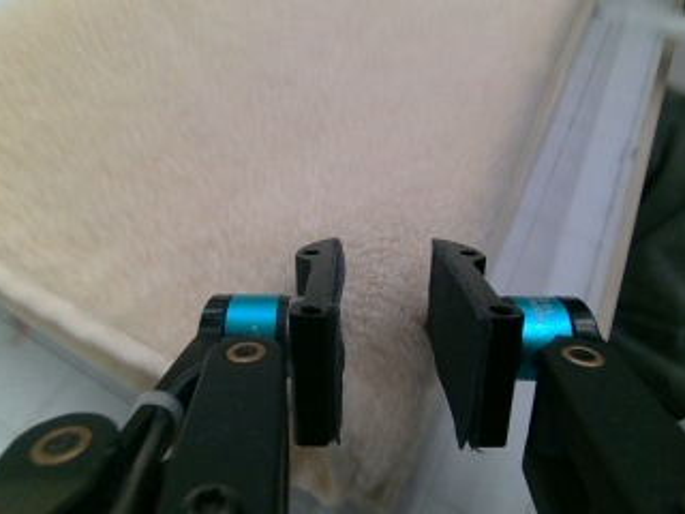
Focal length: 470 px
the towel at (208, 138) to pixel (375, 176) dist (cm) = 6
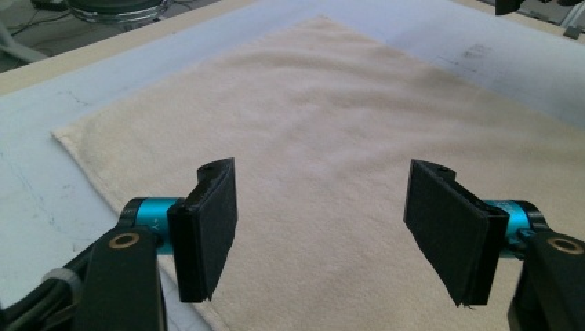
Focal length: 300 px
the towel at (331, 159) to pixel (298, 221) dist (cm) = 7
